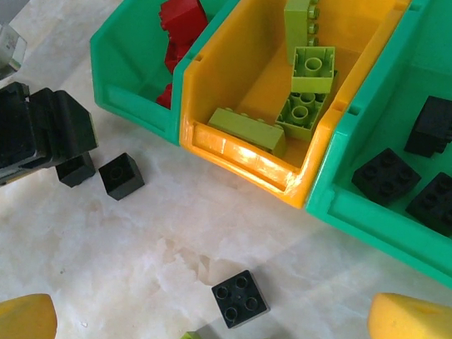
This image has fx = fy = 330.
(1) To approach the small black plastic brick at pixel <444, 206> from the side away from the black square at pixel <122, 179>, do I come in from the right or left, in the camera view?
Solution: Right
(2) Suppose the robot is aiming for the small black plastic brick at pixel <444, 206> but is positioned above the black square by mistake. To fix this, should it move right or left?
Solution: Right
